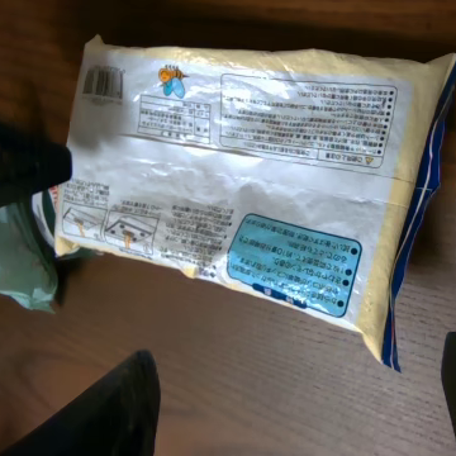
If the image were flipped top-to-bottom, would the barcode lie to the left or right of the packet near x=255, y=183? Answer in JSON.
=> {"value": "left"}
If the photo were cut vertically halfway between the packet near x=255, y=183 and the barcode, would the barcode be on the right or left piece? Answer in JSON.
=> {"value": "left"}
